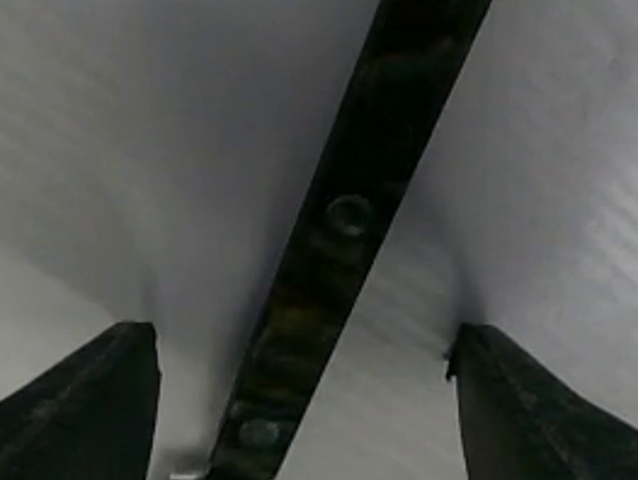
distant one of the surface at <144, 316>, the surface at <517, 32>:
the surface at <144, 316>
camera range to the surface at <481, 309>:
14 centimetres
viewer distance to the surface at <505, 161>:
13 centimetres
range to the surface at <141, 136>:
13 centimetres
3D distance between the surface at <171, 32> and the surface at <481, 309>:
6 centimetres
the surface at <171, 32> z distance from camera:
12 centimetres
